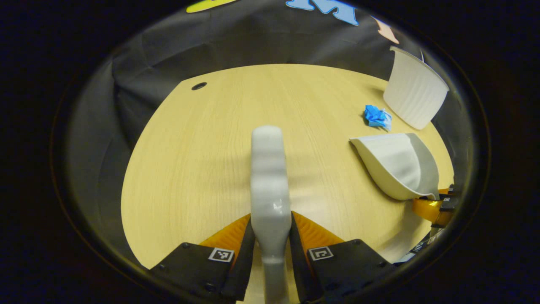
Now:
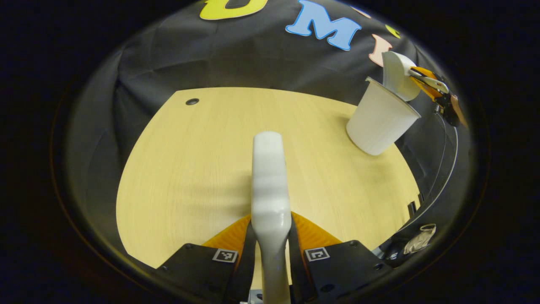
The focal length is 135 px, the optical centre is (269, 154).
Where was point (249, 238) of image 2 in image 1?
on the gripper
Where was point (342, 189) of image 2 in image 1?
hidden
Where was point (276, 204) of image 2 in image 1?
moved
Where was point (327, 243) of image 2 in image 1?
on the gripper
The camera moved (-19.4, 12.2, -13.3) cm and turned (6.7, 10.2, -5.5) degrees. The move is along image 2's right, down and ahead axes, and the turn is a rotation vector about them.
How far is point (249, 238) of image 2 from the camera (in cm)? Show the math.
Match in image 1: it moves with the camera, so can't triangulate
Estimated depth ~ 9.4 cm
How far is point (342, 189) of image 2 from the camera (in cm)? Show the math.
Match in image 1: hidden, so can't triangulate
Estimated depth ~ 35.3 cm
